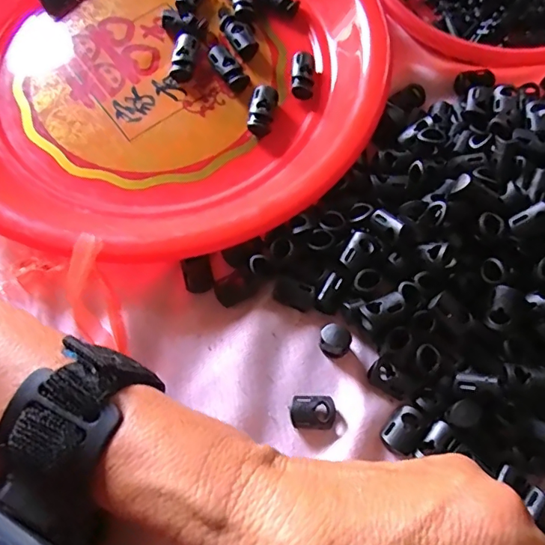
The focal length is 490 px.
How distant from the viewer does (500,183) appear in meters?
0.233

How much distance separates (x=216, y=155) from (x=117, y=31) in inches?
4.18

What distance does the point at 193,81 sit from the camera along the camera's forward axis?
0.925ft

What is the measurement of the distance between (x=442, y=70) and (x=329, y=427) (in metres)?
0.219

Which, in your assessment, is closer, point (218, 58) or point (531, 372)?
point (531, 372)

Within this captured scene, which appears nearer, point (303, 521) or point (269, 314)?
point (303, 521)

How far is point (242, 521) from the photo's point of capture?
0.142 metres

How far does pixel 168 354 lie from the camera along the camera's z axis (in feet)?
0.758

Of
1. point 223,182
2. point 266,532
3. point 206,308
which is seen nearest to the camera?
point 266,532

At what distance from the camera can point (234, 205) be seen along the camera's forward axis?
0.847 ft

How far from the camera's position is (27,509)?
170 millimetres

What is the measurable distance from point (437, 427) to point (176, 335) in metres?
0.127

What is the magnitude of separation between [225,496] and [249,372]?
0.082 meters

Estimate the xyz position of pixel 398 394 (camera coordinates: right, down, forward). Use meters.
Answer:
(0.057, 0.055, 0.219)

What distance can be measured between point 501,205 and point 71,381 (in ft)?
0.651

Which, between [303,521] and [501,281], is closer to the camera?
[303,521]

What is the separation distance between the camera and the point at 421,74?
0.289 meters

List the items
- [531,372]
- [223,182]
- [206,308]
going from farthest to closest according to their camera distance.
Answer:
[223,182] > [206,308] > [531,372]

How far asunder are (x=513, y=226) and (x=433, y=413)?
9.4 centimetres

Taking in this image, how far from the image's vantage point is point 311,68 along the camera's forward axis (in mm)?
285

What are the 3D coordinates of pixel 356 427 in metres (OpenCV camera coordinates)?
(0.037, 0.068, 0.214)

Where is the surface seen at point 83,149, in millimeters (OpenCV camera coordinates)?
(-105, -68, 269)

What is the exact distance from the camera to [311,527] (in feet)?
0.454
